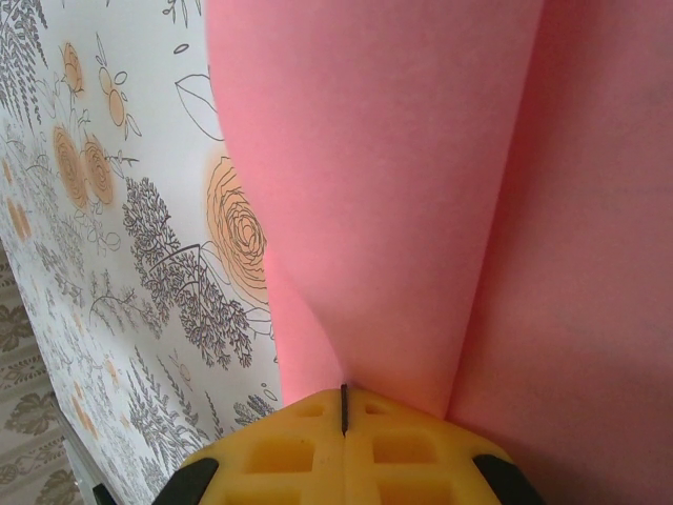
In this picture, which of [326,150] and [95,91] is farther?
[95,91]

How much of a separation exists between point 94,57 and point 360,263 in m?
0.129

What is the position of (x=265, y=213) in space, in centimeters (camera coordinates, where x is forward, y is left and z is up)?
(9.3, 1.7, 0.9)

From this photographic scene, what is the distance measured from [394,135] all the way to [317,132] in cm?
1.7

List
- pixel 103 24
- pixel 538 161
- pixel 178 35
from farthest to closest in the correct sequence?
pixel 103 24, pixel 178 35, pixel 538 161

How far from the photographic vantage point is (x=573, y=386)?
58 millimetres

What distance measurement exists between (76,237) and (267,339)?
172 mm

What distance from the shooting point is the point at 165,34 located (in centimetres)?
10.5

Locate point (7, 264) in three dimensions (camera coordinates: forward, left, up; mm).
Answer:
(547, 448, -17)

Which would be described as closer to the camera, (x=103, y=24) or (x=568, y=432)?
(x=568, y=432)

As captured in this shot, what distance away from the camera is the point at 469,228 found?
62mm

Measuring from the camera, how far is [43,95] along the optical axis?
19.4 centimetres

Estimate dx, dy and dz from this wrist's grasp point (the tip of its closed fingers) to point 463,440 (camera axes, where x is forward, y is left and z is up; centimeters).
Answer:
(-2.7, -1.9, 0.5)

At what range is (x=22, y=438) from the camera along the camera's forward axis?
591 mm

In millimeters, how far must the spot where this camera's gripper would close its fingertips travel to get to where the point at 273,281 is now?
34

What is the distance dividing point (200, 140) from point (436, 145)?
0.231 ft

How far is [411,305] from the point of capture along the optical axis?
73 millimetres

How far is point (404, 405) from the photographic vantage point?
80 mm

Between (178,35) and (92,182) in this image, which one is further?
(92,182)

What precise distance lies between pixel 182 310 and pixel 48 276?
24.0cm

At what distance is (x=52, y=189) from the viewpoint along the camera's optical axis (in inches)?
9.25

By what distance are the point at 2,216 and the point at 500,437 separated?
500mm

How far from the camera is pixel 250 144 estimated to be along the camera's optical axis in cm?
8.9

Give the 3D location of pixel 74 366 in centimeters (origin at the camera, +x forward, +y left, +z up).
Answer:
(35.9, 23.4, -10.1)

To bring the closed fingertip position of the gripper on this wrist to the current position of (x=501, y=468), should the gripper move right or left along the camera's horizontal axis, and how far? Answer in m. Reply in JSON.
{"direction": "right", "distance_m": 0.022}

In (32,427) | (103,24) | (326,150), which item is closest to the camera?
(326,150)

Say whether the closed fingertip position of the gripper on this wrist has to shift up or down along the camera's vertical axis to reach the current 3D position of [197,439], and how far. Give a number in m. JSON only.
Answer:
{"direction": "down", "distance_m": 0.047}
